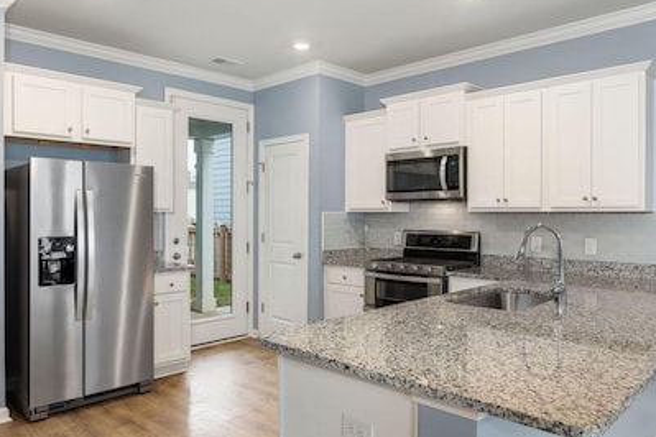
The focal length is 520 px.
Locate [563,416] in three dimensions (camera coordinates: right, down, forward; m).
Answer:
(0.48, 0.40, 1.09)

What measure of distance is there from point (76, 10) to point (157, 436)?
2.79m

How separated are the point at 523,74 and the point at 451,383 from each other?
344cm

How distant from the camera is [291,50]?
435 cm

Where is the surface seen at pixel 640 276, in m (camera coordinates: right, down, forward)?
(2.05, 0.39, 3.56)

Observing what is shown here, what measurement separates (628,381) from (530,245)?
282 centimetres

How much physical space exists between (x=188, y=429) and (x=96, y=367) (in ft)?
2.74

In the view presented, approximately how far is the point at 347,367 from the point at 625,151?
2.76 metres

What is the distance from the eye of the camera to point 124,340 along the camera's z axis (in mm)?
3548

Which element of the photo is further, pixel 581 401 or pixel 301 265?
pixel 301 265

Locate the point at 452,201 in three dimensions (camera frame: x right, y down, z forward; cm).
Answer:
(103, -14, 441)

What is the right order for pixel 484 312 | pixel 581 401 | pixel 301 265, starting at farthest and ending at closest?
pixel 301 265 > pixel 484 312 > pixel 581 401

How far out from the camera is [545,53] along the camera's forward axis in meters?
4.02

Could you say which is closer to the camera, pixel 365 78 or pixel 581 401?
pixel 581 401

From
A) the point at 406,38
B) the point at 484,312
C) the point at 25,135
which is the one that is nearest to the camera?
the point at 484,312

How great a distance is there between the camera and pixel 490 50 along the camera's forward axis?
4.27 metres

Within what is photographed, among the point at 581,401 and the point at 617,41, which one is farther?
the point at 617,41

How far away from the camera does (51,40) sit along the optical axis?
3897 mm

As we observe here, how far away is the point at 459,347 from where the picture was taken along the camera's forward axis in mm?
1634

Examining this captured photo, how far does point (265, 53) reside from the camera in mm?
4410

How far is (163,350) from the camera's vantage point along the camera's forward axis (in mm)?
4052

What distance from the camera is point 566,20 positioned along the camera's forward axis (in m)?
3.75

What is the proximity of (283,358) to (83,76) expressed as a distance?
3241mm
